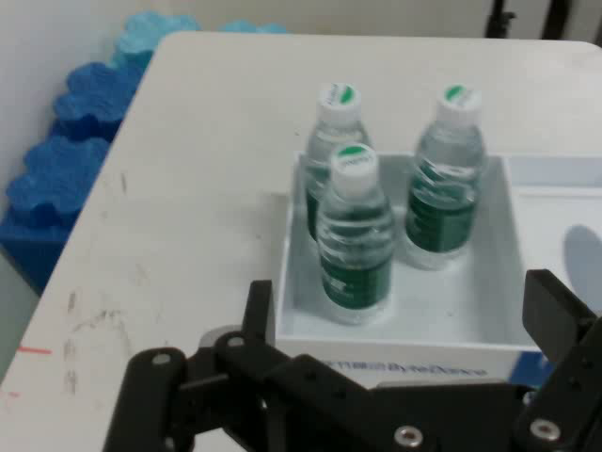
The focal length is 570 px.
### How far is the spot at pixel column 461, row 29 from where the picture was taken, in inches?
Looks like 47.0 inches.

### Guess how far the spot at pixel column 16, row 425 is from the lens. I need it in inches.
The spot at pixel column 16, row 425 sits about 17.7 inches away.

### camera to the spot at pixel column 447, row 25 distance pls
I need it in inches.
It's roughly 46.9 inches from the lens.

